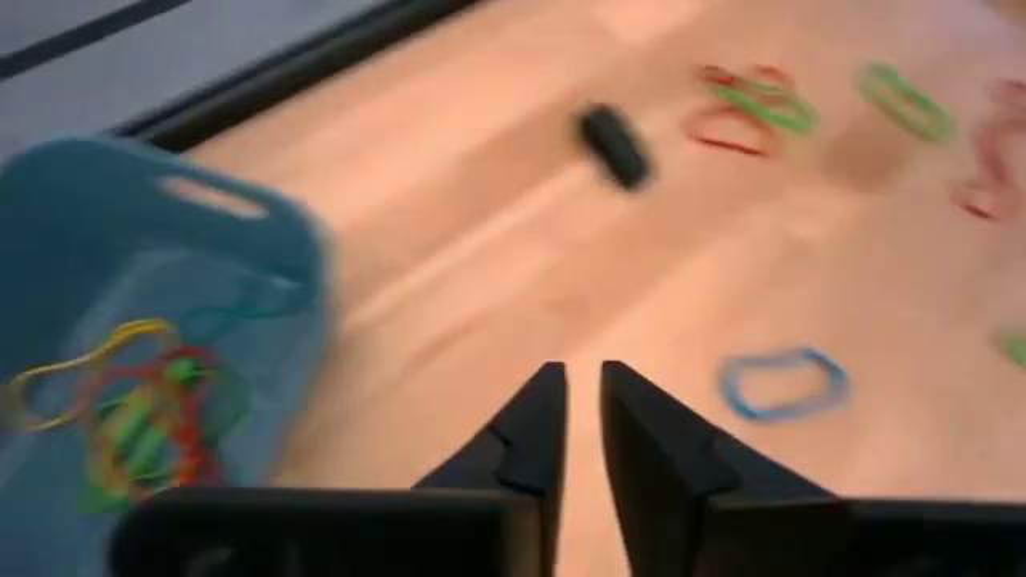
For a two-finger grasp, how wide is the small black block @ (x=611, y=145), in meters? about 0.027 m
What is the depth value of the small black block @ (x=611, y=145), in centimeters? about 32.3 cm
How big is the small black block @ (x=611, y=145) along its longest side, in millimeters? about 58 mm
